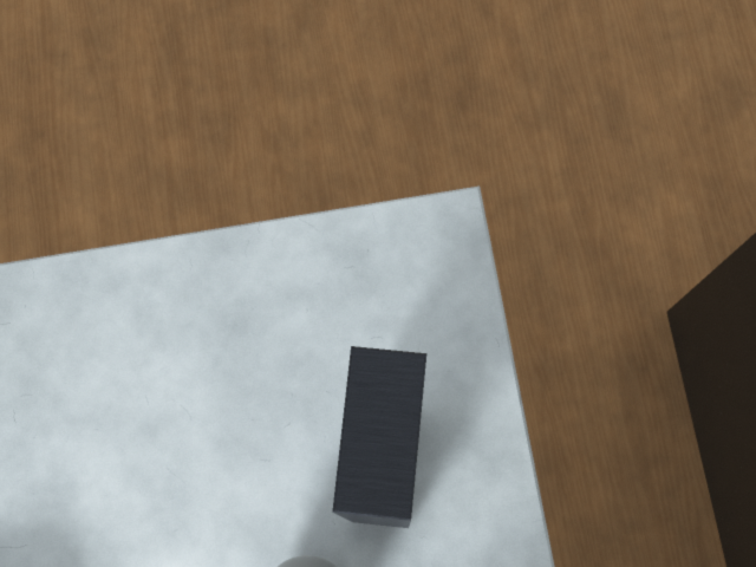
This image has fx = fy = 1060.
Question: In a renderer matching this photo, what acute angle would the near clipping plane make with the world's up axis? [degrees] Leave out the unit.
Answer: 76

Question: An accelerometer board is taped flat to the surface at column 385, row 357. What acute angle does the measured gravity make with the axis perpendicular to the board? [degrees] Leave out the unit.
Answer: 1

